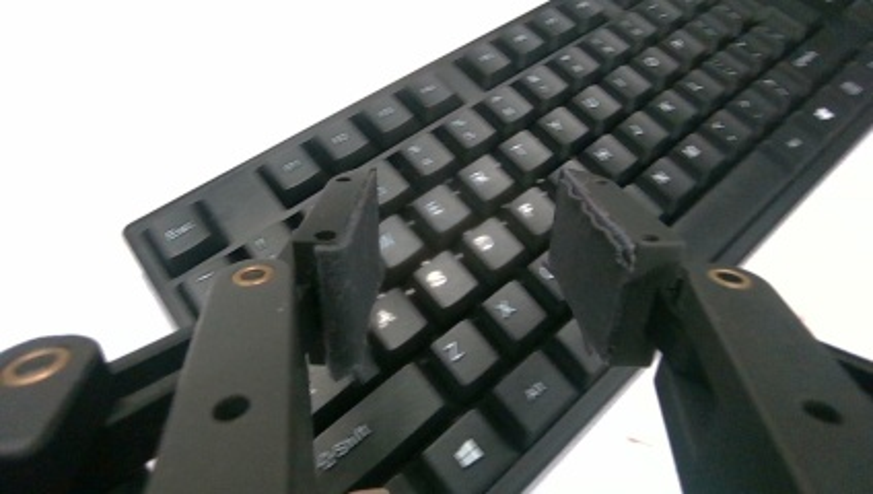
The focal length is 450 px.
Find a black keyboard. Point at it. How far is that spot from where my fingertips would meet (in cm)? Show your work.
Where the fingertips would meet: pixel (456, 227), depth ≈ 10.8 cm
Black keyboard: pixel (699, 97), depth ≈ 17.0 cm
Forward = object depth - fingertip depth = 17.0 - 10.8 = 6.2 cm
Right of the fingertips ≈ 9.6 cm
Down from the fingertips ≈ -5.3 cm
Straight-line distance = √(forward² + right² + down²) = √(6.2² + 9.6² + (-5.3)²) = 12.6 cm
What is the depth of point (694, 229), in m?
0.145
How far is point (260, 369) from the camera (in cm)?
5.7
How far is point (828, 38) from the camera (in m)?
0.195
